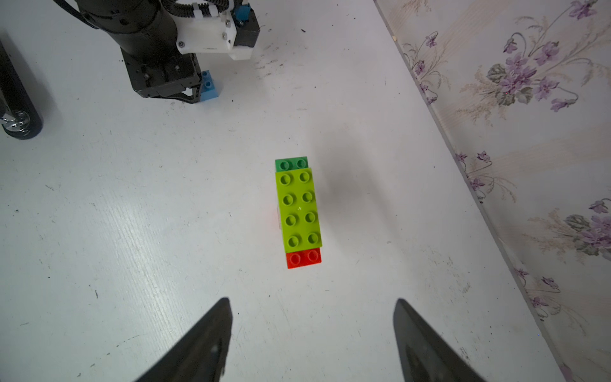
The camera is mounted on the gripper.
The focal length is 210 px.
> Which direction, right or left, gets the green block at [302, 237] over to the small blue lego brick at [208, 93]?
left
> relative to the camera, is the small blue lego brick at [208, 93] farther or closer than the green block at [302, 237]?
farther
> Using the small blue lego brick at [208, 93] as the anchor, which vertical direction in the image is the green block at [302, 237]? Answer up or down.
down
